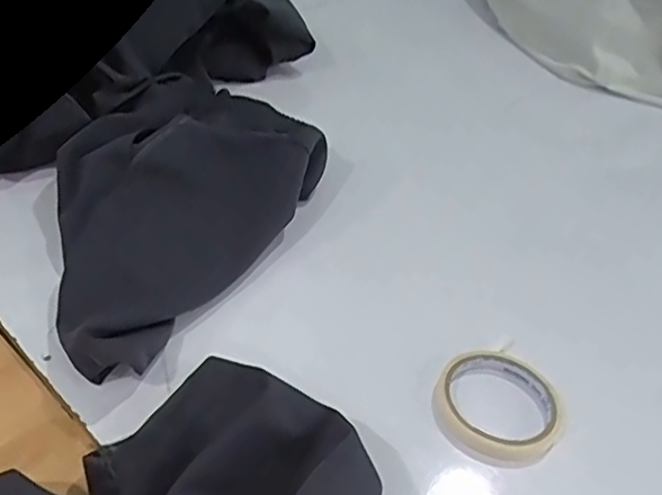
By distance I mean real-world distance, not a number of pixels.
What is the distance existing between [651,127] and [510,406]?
663mm

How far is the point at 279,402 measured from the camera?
0.443 metres

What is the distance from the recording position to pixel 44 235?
59.8 centimetres

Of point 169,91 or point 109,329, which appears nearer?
point 109,329

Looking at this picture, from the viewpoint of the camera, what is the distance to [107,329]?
484mm

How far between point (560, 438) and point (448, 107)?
0.892 metres

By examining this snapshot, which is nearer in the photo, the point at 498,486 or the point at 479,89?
the point at 498,486

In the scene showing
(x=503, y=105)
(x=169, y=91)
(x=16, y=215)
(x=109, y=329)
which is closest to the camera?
(x=109, y=329)

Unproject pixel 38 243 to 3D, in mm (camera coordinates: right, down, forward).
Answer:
(-265, -4, 590)

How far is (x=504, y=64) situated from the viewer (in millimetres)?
1090

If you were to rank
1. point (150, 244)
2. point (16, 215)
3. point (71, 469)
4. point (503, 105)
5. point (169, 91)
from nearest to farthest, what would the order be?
1. point (71, 469)
2. point (150, 244)
3. point (16, 215)
4. point (169, 91)
5. point (503, 105)

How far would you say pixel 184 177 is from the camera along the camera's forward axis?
584mm

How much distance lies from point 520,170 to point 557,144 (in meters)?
0.120

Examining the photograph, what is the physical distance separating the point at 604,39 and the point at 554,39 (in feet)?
0.453

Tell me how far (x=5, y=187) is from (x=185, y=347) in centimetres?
28.7

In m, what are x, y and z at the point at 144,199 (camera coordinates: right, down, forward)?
(-0.161, -0.041, 0.564)

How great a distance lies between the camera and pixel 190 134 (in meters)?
0.613

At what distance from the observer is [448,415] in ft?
1.554

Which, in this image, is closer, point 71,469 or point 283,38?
point 71,469

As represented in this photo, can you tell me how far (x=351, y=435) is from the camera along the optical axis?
0.409 meters

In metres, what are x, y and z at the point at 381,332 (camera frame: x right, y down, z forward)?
(0.133, 0.226, 1.726)

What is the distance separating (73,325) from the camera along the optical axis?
0.498 meters
